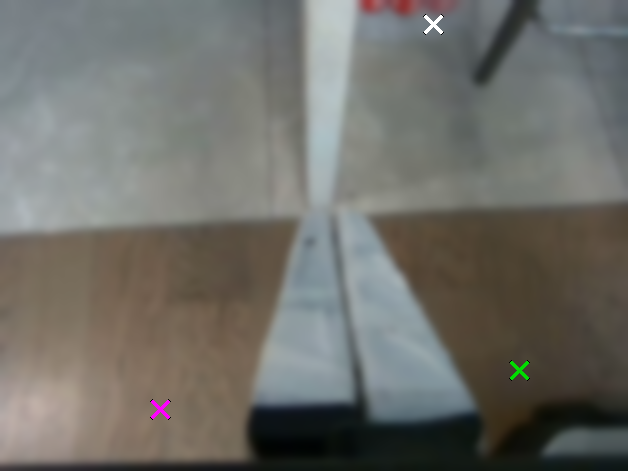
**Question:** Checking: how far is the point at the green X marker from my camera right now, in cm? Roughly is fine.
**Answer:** That's 65 centimeters.

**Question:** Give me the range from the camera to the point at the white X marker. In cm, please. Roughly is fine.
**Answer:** Somewhere near 87 centimeters.

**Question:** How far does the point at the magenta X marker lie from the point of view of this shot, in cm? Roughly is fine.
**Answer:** Approximately 61 centimeters.

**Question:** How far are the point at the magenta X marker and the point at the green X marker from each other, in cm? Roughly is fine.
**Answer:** ~53 centimeters

